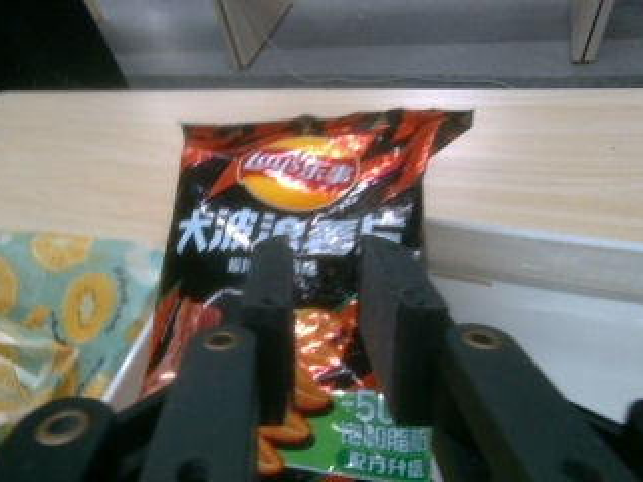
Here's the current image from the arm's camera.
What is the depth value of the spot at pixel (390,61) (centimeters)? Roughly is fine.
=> About 148 centimeters
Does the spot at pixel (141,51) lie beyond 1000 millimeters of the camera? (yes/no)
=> Yes
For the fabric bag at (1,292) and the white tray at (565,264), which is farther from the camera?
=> The fabric bag
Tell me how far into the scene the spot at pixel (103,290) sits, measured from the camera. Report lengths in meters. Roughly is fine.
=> About 0.28 meters
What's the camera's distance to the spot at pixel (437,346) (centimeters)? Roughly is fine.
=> About 7 centimeters
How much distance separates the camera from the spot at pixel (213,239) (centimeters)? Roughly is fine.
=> About 21 centimeters
